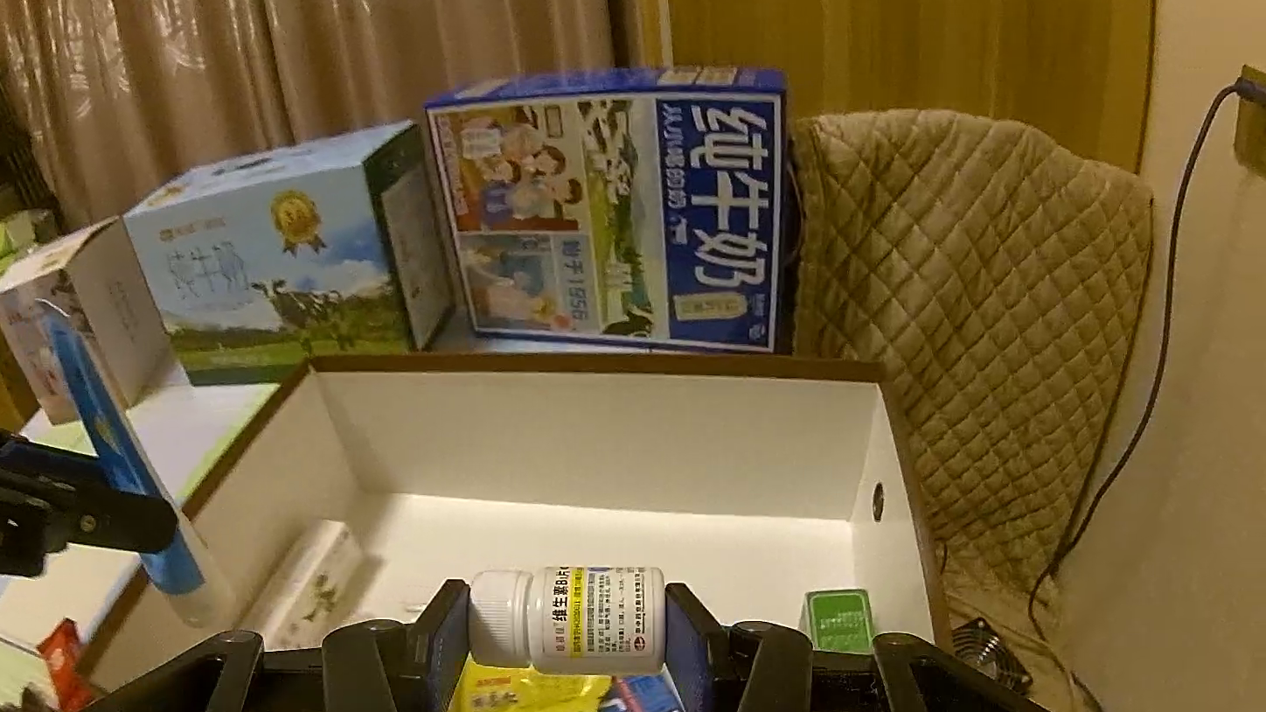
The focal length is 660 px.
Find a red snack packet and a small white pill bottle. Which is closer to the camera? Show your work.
Red snack packet: at (59, 651), depth ~ 33.3 cm
Small white pill bottle: at (559, 619), depth ~ 13.0 cm
Depths: 13.0 < 33.3
Answer: small white pill bottle
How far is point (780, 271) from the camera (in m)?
0.47
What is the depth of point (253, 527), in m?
0.34
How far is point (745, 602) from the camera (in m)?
0.35
